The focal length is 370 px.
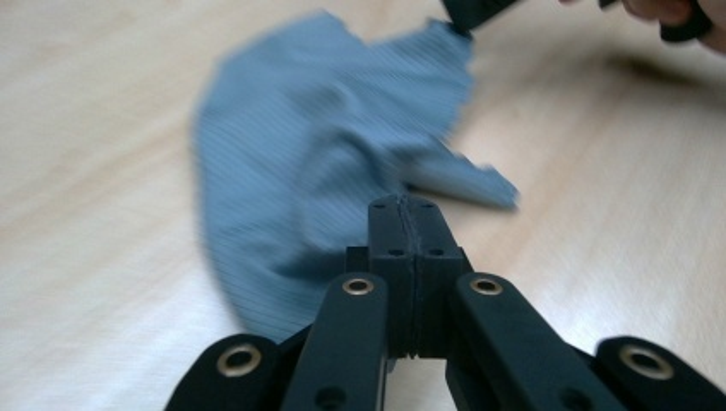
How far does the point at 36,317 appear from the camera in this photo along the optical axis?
0.406 feet

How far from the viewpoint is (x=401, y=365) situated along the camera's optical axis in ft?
0.381

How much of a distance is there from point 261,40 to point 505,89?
14.5cm

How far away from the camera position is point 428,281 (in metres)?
0.076

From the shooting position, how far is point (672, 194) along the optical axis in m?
0.174

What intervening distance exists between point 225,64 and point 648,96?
0.804 ft

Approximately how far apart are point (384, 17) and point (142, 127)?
0.165 meters

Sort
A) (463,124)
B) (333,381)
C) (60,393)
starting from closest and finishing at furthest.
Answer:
1. (333,381)
2. (60,393)
3. (463,124)

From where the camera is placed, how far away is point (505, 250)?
15.1 centimetres

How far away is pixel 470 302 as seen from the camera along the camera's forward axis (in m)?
0.066

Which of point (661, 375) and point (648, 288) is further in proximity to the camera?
point (648, 288)

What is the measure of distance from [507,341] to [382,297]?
0.021 metres

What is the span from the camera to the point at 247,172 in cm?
14.5

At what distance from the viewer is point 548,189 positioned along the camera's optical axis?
17.1cm

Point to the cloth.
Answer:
[326,154]

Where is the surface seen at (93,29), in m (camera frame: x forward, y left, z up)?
(0.218, 0.159, 0.104)

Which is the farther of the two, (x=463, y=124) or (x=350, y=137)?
(x=463, y=124)

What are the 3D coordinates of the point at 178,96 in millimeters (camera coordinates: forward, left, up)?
(189, 93, 55)
